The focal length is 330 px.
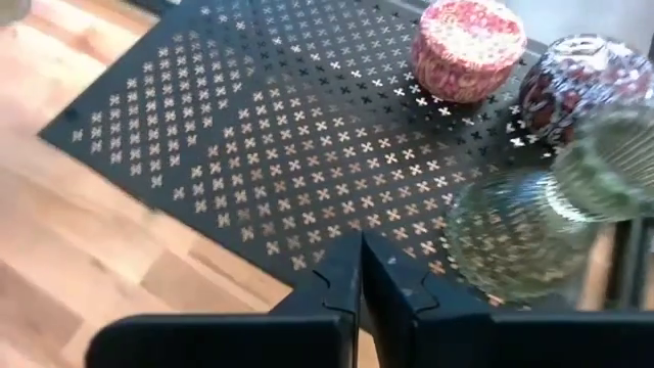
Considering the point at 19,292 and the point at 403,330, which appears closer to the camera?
the point at 403,330

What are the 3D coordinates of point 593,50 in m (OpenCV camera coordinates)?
(0.144, -0.075, 0.181)

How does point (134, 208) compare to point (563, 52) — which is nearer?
point (563, 52)

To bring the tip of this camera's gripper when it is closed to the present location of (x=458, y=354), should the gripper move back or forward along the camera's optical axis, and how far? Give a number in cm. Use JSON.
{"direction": "back", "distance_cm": 6.6}

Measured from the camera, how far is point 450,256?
6.85 inches

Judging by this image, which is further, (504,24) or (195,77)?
(195,77)

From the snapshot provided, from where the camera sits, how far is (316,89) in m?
0.221

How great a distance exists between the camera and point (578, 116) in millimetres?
169

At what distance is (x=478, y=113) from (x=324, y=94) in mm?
101

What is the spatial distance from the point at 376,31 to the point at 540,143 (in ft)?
0.446

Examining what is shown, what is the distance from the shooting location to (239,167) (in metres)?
0.197

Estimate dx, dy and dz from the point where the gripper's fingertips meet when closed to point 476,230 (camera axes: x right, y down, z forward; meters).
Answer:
(0.068, 0.006, 0.070)

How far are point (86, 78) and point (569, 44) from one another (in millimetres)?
494

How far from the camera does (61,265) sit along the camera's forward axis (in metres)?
0.309

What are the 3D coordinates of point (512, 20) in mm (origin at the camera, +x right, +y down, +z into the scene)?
(105, -96, 192)

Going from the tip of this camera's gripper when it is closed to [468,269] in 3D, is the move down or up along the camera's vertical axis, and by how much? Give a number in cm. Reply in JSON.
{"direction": "down", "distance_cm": 2.5}

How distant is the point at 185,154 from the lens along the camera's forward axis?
0.201 metres

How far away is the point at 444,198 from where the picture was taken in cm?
18.8

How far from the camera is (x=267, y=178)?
0.194 m

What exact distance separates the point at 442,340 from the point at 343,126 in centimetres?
17.3

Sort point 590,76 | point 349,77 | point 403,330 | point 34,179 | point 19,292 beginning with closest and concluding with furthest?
point 403,330, point 590,76, point 349,77, point 19,292, point 34,179

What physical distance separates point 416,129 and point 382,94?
0.111 ft

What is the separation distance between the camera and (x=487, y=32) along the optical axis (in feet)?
0.618

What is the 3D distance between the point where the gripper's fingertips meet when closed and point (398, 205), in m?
0.081

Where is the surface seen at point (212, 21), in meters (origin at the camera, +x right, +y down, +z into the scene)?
(-0.092, -0.124, 0.250)

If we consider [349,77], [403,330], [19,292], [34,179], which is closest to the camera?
[403,330]

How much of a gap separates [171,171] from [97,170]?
0.045 m
